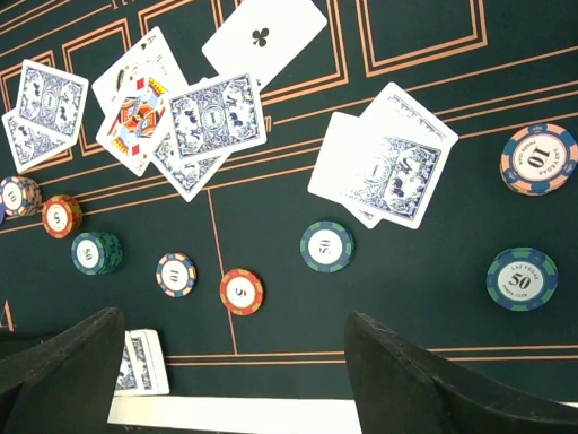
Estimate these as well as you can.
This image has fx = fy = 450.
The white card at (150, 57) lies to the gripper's left.
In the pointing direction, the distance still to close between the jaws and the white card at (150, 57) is 30.9 centimetres.
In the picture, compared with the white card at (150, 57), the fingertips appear lower.
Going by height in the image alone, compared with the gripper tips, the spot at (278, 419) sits lower.
